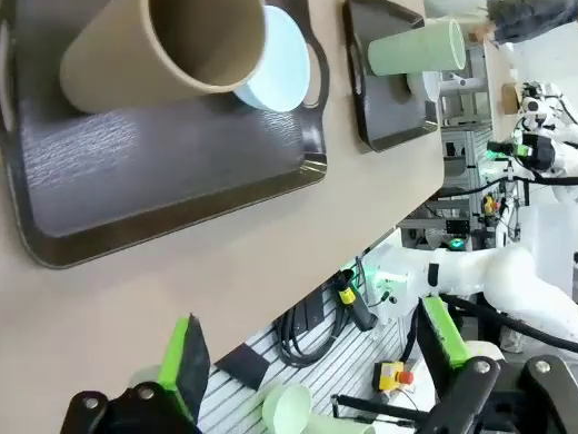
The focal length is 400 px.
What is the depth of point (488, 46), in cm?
218.1
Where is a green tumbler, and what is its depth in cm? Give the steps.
Position in the image: (434, 47)
Endpoints: (415, 29), (418, 72)
Span in pixels = sqrt((418 - 415)**2 + (72 - 29)**2) = 43 px
Actual span ~ 7.3 cm
Depth = focal length * actual span / span in pixels = 400 * 7.3 / 43 = 67.9 cm
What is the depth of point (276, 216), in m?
0.486
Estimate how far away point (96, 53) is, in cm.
19.5
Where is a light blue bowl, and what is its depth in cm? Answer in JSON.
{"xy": [278, 86], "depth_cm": 40.3}
